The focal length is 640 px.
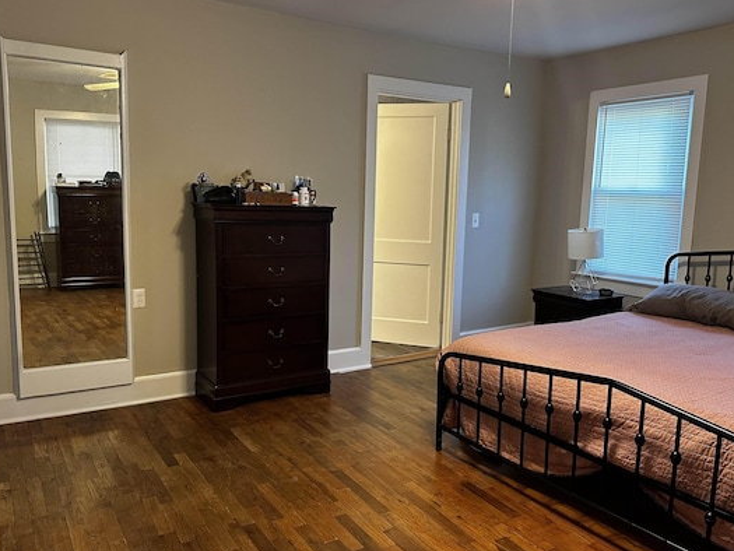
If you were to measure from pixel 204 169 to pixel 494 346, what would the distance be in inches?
85.0

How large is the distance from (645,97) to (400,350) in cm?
273

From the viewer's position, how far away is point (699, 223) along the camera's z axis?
4.35 meters

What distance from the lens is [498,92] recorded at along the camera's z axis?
5.26 meters

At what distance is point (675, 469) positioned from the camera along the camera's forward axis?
2.20 meters

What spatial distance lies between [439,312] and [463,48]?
213 centimetres

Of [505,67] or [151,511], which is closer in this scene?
[151,511]

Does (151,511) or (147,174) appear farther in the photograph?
(147,174)

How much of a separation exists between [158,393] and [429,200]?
260 centimetres

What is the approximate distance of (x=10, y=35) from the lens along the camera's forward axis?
3438mm

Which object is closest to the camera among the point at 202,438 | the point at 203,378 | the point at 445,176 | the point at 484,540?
the point at 484,540

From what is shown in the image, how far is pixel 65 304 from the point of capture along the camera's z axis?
3.73 metres

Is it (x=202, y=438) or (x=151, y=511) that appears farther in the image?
(x=202, y=438)

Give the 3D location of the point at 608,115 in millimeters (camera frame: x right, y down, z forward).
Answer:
(1911, -1264, 4987)

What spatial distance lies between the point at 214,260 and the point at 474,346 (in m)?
1.62

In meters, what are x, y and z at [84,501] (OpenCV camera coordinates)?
(-1.21, 0.97, 2.75)

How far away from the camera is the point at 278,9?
13.4ft

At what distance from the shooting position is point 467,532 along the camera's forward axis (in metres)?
2.52

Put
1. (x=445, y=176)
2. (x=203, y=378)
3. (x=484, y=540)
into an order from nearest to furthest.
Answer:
(x=484, y=540) < (x=203, y=378) < (x=445, y=176)

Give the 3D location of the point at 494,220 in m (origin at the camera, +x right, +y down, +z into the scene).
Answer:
(1.09, -0.47, 5.42)

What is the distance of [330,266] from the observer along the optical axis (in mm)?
4517

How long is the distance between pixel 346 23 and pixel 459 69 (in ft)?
3.64

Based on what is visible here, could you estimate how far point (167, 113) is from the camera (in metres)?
3.90
